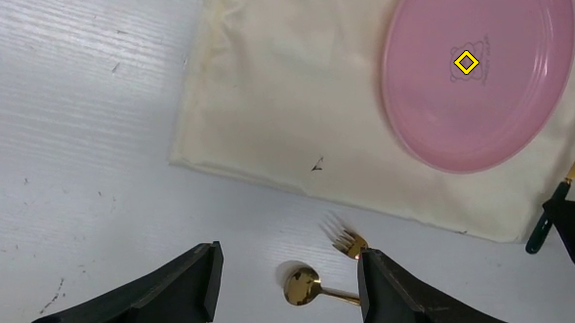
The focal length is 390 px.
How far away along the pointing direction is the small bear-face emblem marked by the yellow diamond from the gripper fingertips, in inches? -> about 9.8 inches
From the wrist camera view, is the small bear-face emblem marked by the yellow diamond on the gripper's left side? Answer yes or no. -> no
